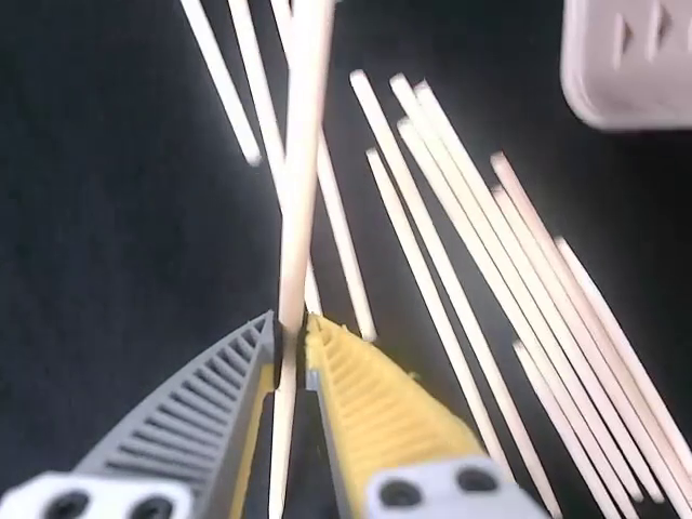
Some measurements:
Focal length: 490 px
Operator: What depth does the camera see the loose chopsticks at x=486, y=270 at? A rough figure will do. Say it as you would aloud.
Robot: nineteen centimetres
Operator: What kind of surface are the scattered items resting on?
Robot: A plain black surface
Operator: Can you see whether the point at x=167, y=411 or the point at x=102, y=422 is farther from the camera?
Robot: the point at x=102, y=422
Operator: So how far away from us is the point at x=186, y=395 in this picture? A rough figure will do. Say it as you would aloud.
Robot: ten centimetres
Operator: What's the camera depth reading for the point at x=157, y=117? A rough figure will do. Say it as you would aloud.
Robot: seventeen centimetres
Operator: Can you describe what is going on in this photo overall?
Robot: A gripper with one grey and one yellow ribbed finger is holding a thin, pale wooden stick. More similar sticks lie scattered below it on a dark surface. Part of a pale pinkish plastic container shows in the upper right corner.
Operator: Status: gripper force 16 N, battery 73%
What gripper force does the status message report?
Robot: 16 N
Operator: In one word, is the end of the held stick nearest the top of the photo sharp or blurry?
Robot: Blurry
